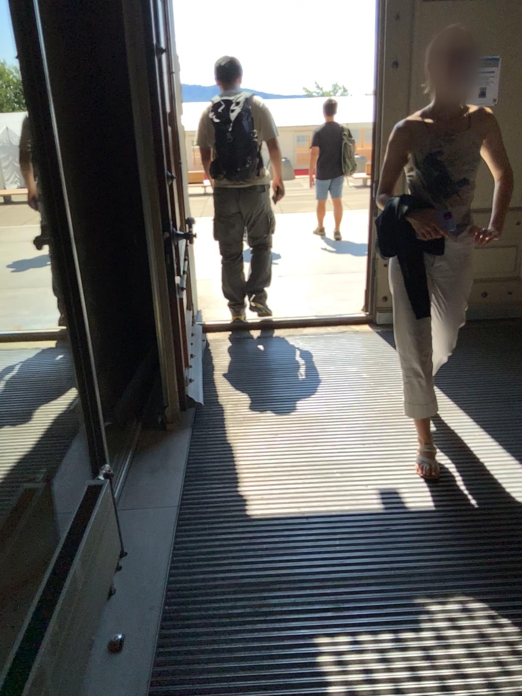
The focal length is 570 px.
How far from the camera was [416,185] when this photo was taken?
2.30 metres

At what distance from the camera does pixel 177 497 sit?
239 centimetres

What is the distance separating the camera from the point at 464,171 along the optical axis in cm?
228

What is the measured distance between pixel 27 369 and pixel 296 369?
5.01 feet

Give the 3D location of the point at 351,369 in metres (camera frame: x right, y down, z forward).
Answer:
(0.56, 0.18, 3.50)

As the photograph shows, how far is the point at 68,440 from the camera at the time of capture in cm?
285

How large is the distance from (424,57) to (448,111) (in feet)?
0.76

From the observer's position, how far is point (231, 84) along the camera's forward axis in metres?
3.72

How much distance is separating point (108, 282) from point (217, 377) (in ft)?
2.89

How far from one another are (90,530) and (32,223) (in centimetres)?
153

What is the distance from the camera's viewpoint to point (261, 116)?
3816 millimetres

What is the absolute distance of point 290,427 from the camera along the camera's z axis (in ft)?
9.54

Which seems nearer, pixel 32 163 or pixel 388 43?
pixel 32 163

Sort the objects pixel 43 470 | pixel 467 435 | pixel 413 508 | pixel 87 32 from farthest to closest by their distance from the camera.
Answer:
pixel 87 32
pixel 467 435
pixel 43 470
pixel 413 508

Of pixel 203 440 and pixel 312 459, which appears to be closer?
pixel 312 459

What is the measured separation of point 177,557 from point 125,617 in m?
0.29

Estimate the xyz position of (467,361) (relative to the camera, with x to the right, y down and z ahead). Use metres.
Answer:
(1.29, 0.13, 3.55)

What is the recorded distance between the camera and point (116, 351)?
341 cm

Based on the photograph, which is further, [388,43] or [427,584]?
[388,43]

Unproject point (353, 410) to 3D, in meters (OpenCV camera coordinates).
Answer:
(0.49, 0.37, 3.03)

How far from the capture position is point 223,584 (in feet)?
6.30

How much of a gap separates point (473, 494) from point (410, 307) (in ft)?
2.67

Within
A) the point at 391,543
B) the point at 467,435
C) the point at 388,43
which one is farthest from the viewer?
the point at 388,43
